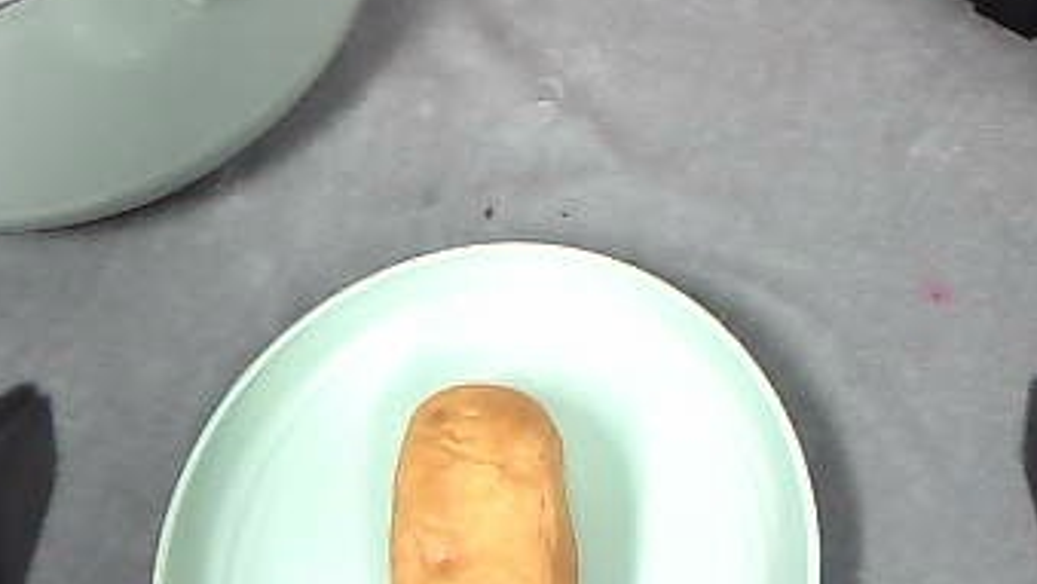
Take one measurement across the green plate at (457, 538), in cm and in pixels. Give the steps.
Actual size ≈ 19.8 cm
Edge pixels: (160, 538), (815, 538)
Size in pixels = 815 − 160 = 655 px
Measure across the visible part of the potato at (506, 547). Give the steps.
Actual size ≈ 5.1 cm
Edge pixels: (393, 547), (576, 547)
Size in pixels = 576 − 393 = 183 px
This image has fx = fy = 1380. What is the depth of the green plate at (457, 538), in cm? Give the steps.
Distance = focal length × actual size / size in pixels = 1380 × 19.8 / 655 = 41.7 cm
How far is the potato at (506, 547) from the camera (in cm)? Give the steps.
Distance = focal length × actual size / size in pixels = 1380 × 5.1 / 183 = 38.5 cm
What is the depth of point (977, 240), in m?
0.46
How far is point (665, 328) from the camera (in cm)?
44.7
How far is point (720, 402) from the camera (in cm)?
43.2
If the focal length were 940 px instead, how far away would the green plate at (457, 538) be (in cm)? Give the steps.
Distance = focal length × actual size / size in pixels = 940 × 19.8 / 655 = 28.4 cm
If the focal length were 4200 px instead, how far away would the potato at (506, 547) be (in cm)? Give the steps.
Distance = focal length × actual size / size in pixels = 4200 × 5.1 / 183 = 117.0 cm
